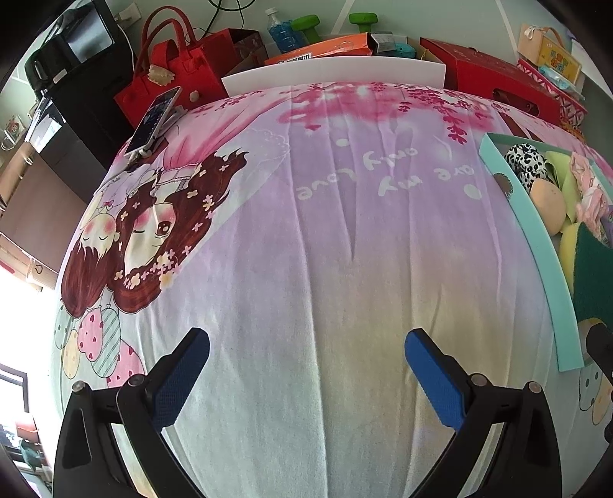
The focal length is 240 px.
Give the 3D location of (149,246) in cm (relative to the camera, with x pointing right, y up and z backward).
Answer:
(-15.7, 1.8, -20.0)

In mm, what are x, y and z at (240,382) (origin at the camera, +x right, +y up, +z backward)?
(-41, -75, -132)

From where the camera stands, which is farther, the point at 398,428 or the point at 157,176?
the point at 157,176

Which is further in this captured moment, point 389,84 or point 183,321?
point 389,84

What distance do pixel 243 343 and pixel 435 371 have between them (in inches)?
4.49

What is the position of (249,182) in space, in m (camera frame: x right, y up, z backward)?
(-0.052, 0.075, -0.206)

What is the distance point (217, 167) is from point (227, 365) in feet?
0.650

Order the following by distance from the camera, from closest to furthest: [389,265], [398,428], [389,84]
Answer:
1. [398,428]
2. [389,265]
3. [389,84]

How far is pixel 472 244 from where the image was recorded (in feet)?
0.466

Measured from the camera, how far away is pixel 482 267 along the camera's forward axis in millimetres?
133

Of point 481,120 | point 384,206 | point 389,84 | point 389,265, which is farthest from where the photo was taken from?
point 389,84

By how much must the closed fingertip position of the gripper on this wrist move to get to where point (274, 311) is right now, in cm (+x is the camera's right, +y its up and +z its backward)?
(-1.9, 0.4, -1.8)

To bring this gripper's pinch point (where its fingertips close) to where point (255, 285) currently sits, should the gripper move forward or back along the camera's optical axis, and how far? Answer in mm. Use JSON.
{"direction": "forward", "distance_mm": 28}

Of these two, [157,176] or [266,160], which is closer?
[266,160]

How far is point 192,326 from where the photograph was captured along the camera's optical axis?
0.506 feet

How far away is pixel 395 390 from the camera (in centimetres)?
11.4

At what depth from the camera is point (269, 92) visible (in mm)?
305

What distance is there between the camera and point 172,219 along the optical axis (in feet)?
0.681

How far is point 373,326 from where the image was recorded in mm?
134

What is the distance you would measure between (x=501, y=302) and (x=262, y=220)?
0.191m

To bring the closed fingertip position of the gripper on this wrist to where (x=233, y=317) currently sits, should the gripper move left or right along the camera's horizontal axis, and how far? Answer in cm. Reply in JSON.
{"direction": "left", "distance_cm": 4.9}

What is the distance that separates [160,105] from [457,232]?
0.501m

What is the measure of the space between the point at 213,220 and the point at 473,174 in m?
0.245

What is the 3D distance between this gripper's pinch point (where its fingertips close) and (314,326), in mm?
12

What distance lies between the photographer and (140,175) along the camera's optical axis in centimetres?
26.1

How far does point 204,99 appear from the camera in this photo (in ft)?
1.206

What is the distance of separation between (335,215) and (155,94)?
52.5 centimetres
